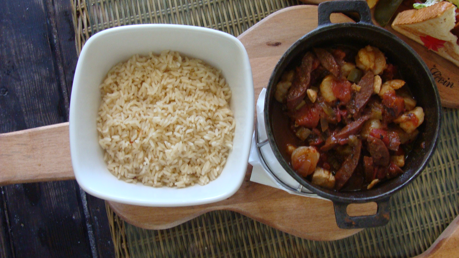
the diced tomato at (392, 105) actual length: 2.2cm
the square white bowl at (143, 45) → the white paper napkin at (270, 159) length: 15.4cm
the sliced sausage at (301, 81) span: 4.7cm
Distance (the sliced sausage at (301, 81), the shrimp at (411, 120)): 8.7cm
the square white bowl at (143, 45) compared to the diced tomato at (392, 105), nearer: the diced tomato
